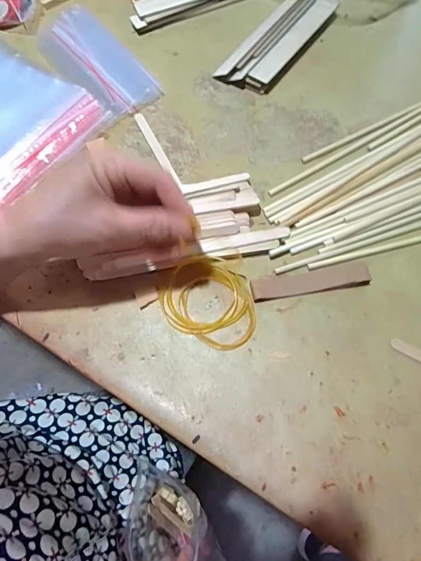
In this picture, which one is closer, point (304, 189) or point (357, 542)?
point (357, 542)

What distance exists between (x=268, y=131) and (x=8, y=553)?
430mm

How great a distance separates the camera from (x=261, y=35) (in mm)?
454

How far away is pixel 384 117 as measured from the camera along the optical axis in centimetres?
40.1

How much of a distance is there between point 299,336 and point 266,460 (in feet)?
0.331

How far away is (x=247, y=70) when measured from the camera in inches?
16.93

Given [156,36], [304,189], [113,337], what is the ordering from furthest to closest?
1. [156,36]
2. [304,189]
3. [113,337]

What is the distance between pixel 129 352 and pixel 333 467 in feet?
0.591

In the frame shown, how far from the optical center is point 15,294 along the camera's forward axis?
0.330 m

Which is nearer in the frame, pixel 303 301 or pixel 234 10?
pixel 303 301

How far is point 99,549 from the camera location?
0.315 m

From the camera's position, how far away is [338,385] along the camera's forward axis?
0.289 m

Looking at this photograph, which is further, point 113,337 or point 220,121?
point 220,121

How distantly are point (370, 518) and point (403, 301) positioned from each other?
17.0 centimetres

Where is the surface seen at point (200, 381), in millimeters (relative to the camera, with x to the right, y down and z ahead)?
(-8, 81, 294)

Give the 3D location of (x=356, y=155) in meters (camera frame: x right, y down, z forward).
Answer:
(0.147, -0.125, 0.382)

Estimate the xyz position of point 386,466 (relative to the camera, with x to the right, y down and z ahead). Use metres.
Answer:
(0.128, 0.135, 0.261)

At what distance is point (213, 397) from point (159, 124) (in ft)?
0.966

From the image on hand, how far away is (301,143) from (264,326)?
20.6 centimetres

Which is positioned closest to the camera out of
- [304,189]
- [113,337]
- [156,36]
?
[113,337]

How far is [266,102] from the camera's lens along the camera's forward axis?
42.1cm

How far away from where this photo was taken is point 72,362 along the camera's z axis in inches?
12.05

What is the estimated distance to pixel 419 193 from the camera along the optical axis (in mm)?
358
